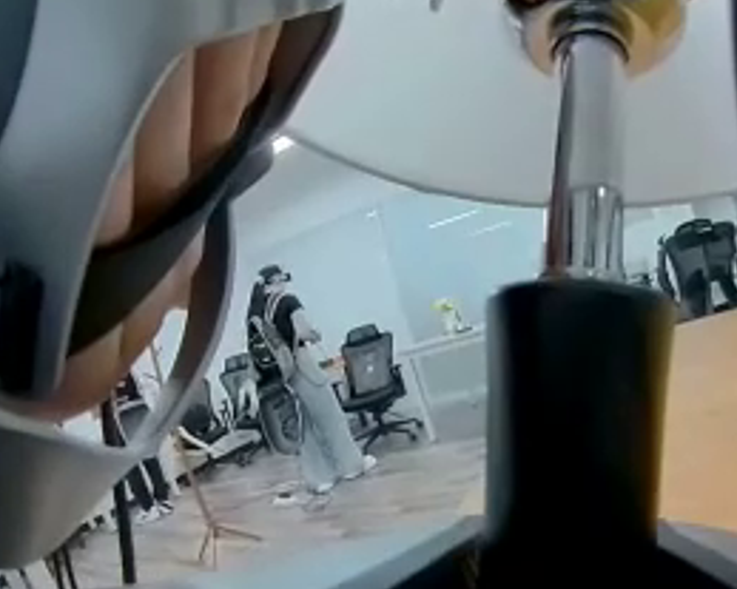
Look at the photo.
distance from camera to pixel 695,459 ... 0.24 meters.
farther from viewpoint pixel 248,414 vs pixel 724,231 ... Pixel 248,414.
pixel 405,374 z distance from camera ... 3.80 meters.
depth of pixel 453,277 ... 3.92 meters.
d(pixel 248,414, pixel 422,254) ... 2.48 meters.
Distance (pixel 436,382, pixel 695,459) ... 3.51 meters.
